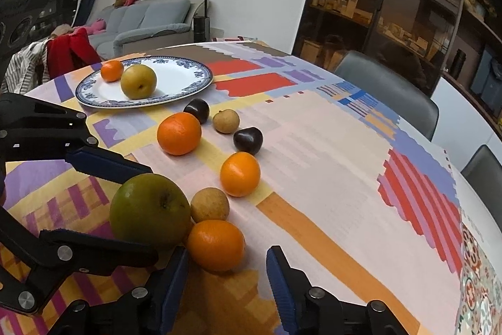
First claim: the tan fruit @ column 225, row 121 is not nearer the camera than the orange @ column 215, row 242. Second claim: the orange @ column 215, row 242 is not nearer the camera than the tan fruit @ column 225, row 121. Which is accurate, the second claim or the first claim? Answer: the first claim
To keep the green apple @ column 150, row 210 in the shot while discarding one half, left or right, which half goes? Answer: right
